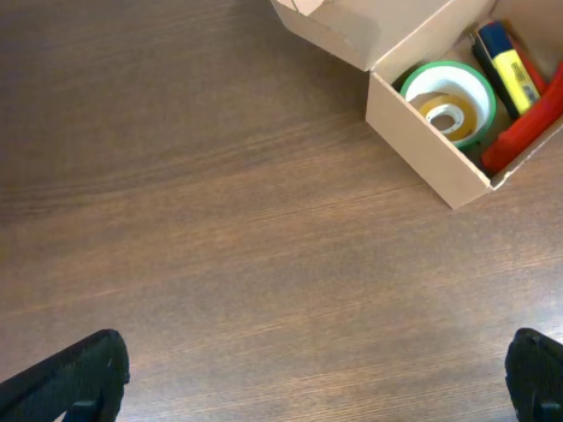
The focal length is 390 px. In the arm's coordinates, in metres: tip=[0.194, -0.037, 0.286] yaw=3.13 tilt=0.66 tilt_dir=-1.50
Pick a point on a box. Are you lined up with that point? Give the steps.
Box: at (390, 30)
Spot straight below the gripper: (339, 303)
Error right in the image ≈ 0.045 m
Error up in the image ≈ 0.229 m
Image right, in the arm's axes = (cos(yaw), sin(yaw)) = (cos(3.13), sin(3.13)) = (-1.000, 0.012)
Image up, in the arm's axes = (-sin(yaw), cos(yaw)) = (-0.012, -1.000)
Move = error right × image right + error up × image up = 0.045 × (-1.000, 0.012) + 0.229 × (-0.012, -1.000) = (-0.048, -0.228) m
New position = tip + move = (0.194, -0.037) + (-0.048, -0.228) = (0.146, -0.265) m
Distance to move = √((-0.048)² + (-0.228)²) = 0.233 m
Lined up (within 0.02 m)? 0.233 ≥ 0.02, so no
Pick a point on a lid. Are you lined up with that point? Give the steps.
Lid: at (356, 24)
Spot straight below the gripper: (339, 303)
Error right in the image ≈ 0.017 m
Error up in the image ≈ 0.242 m
Image right, in the arm's axes = (cos(yaw), sin(yaw)) = (cos(3.13), sin(3.13)) = (-1.000, 0.012)
Image up, in the arm's axes = (-sin(yaw), cos(yaw)) = (-0.012, -1.000)
Move = error right × image right + error up × image up = 0.017 × (-1.000, 0.012) + 0.242 × (-0.012, -1.000) = (-0.020, -0.242) m
New position = tip + move = (0.194, -0.037) + (-0.020, -0.242) = (0.174, -0.279) m
Distance to move = √((-0.020)² + (-0.242)²) = 0.243 m
Lined up (within 0.02 m)? 0.243 ≥ 0.02, so no
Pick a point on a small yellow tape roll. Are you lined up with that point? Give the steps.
Small yellow tape roll: at (449, 106)
Spot straight below the gripper: (339, 303)
Error right in the image ≈ 0.114 m
Error up in the image ≈ 0.199 m
Image right, in the arm's axes = (cos(yaw), sin(yaw)) = (cos(3.13), sin(3.13)) = (-1.000, 0.012)
Image up, in the arm's axes = (-sin(yaw), cos(yaw)) = (-0.012, -1.000)
Move = error right × image right + error up × image up = 0.114 × (-1.000, 0.012) + 0.199 × (-0.012, -1.000) = (-0.116, -0.198) m
New position = tip + move = (0.194, -0.037) + (-0.116, -0.198) = (0.078, -0.235) m
Distance to move = √((-0.116)² + (-0.198)²) = 0.229 m
Lined up (within 0.02 m)? 0.229 ≥ 0.02, so no
